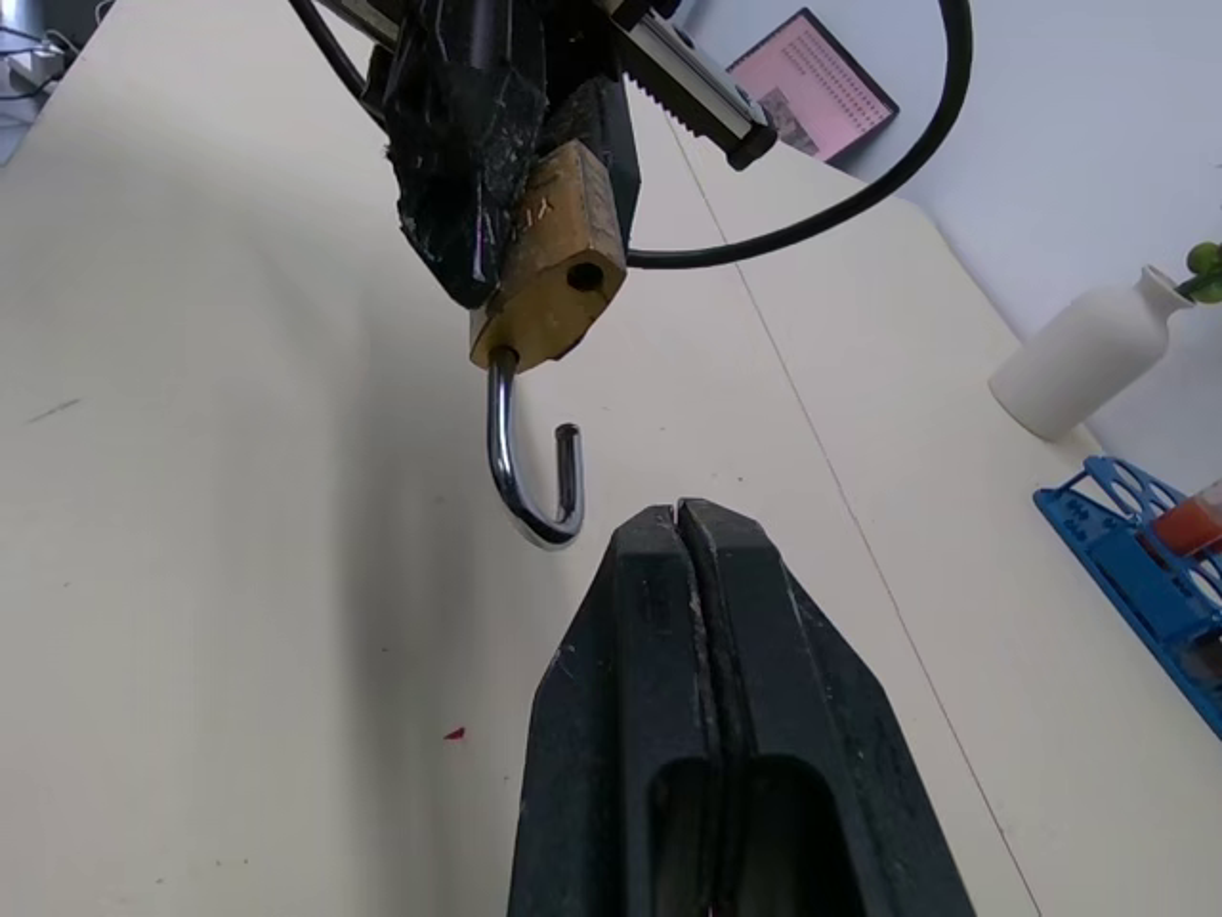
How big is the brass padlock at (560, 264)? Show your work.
Physical size ≈ 3.3 cm
Edge pixels: (517, 368), (602, 167)
Size in the image = √((602 - 517)² + (368 - 167)²) = 218 px
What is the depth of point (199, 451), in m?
0.234
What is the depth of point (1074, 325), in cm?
59.7
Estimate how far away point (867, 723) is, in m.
0.064
